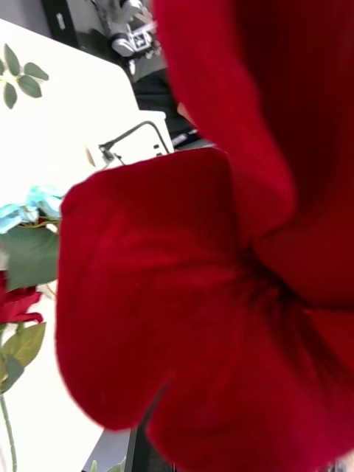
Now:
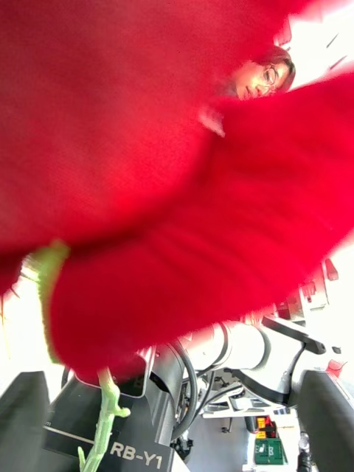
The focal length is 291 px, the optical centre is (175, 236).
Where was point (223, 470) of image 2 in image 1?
out of view
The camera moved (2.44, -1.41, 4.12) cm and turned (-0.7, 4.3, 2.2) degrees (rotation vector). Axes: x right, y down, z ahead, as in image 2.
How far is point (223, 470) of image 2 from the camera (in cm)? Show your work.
Same point in image 1: out of view, so can't triangulate
Depth ≈ 307.4 cm
